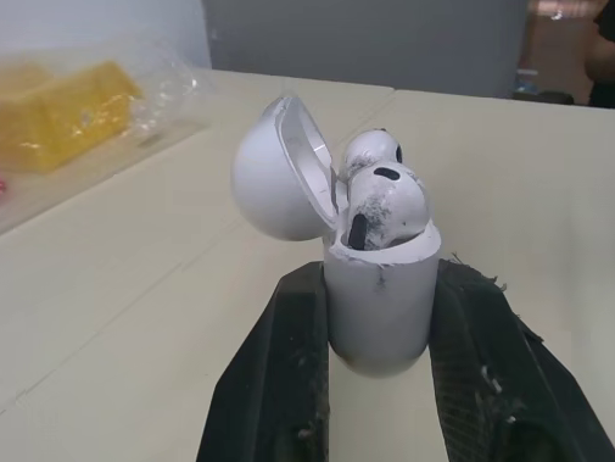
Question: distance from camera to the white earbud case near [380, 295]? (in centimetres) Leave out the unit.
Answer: 7.4

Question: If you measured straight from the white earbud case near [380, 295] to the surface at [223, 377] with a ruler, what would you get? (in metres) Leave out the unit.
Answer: 0.026

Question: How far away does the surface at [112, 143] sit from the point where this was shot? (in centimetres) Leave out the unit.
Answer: 51.5

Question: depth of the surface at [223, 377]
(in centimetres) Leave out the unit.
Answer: 6.7

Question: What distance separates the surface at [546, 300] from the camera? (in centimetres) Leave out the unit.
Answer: 26.0

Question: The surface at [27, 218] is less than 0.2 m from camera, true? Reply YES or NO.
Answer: NO

